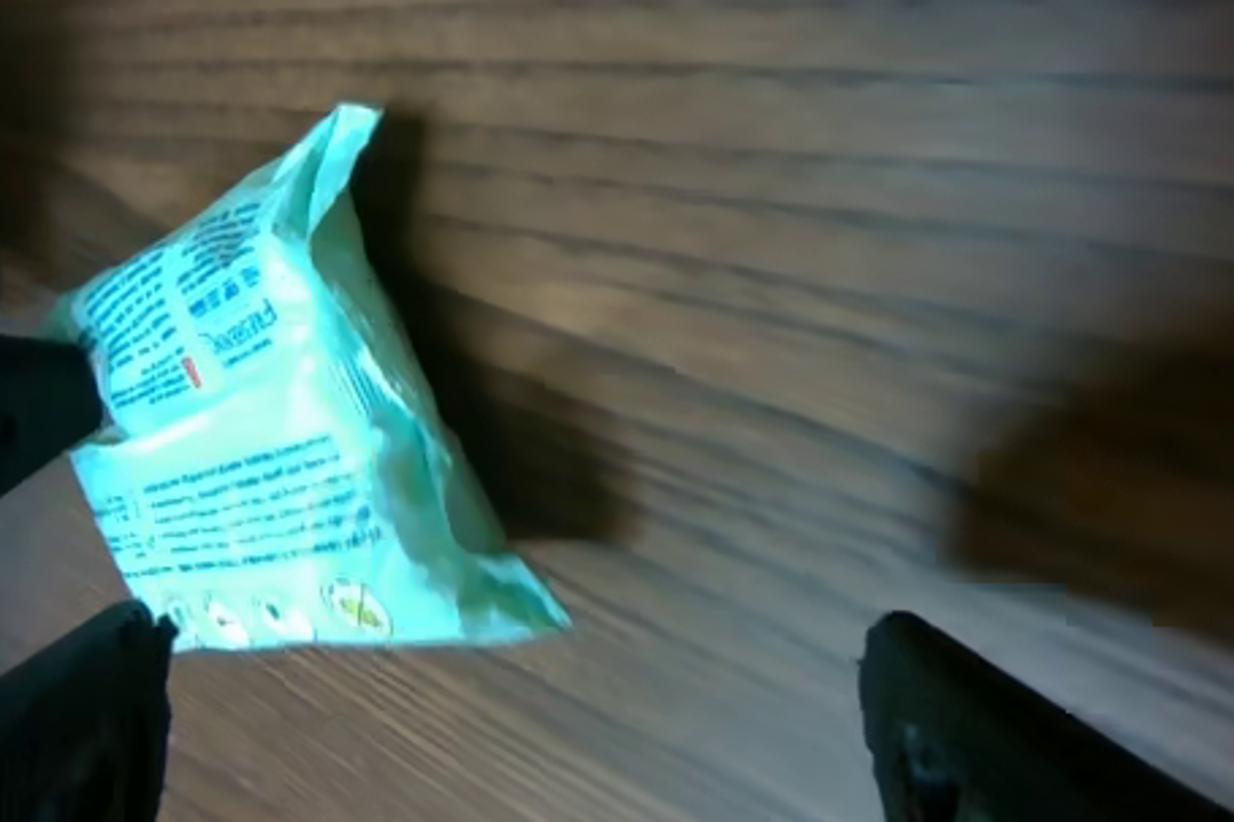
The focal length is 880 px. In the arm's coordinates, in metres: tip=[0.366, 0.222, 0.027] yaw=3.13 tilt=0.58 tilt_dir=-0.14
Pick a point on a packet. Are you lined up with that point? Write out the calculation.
Packet: at (288, 457)
Where the gripper would land: (680, 501)
Offset right in the picture ≈ -0.051 m
Offset up in the picture ≈ 0.002 m
Picture right, in the arm's axes = (cos(yaw), sin(yaw)) = (cos(3.13), sin(3.13)) = (-1.000, 0.012)
Picture up, in the arm's axes = (-sin(yaw), cos(yaw)) = (-0.012, -1.000)
Move = offset right × picture right + offset up × picture up = -0.051 × (-1.000, 0.012) + 0.002 × (-0.012, -1.000) = (0.051, -0.003) m
New position = tip + move = (0.366, 0.222) + (0.051, -0.003) = (0.417, 0.219) m
Length of the move = √(0.051² + (-0.003)²) = 0.051 m
Lined up (within 0.02 m)? 0.051 ≥ 0.02, so no
